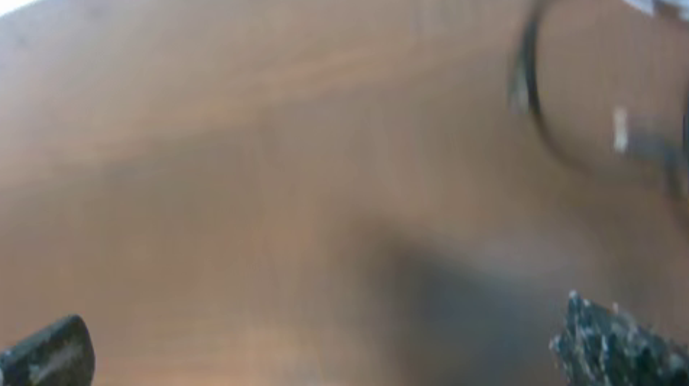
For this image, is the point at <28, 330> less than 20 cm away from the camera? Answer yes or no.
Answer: No.
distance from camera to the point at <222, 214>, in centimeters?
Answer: 27.6
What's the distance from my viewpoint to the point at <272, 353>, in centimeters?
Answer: 22.3
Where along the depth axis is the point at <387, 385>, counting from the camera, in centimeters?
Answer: 20.1
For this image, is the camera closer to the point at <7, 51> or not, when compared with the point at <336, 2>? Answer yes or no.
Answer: No.
